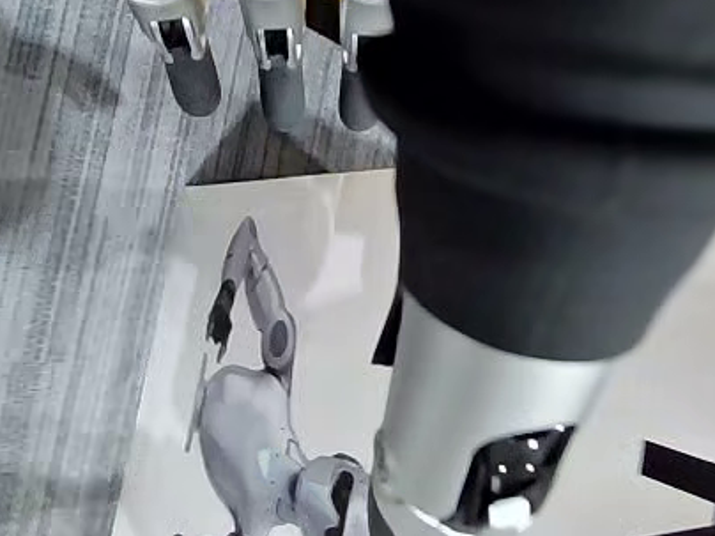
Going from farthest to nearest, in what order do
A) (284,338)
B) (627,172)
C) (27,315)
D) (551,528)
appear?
(27,315) → (284,338) → (551,528) → (627,172)

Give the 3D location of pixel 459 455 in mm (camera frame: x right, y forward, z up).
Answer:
(22, 118, -41)

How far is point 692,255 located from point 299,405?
1.103 ft

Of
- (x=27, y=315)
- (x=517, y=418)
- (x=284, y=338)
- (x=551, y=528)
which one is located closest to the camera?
(x=517, y=418)

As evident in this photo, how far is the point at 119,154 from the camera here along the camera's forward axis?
0.58m

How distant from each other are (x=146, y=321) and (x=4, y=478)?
206 millimetres

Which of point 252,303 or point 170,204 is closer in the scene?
point 252,303

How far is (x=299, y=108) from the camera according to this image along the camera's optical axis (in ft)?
0.61

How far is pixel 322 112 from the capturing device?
745mm

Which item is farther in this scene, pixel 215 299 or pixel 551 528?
pixel 215 299

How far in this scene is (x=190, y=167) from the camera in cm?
62.8

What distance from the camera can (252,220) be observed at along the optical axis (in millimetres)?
515

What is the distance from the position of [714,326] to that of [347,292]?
0.697ft

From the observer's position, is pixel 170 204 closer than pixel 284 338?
No

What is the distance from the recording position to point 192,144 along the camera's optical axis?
2.070 ft

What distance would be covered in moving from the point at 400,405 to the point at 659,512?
155 millimetres

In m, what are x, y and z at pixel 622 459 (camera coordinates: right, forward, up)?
(0.107, 0.219, -0.077)

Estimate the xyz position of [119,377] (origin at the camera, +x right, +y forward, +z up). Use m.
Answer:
(-0.268, 0.596, -0.122)

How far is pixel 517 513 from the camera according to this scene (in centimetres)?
13.1

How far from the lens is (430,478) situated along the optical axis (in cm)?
12.8

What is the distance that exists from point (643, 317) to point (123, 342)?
0.60 m

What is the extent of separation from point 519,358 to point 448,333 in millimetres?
13

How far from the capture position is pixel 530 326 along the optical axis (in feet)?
0.28
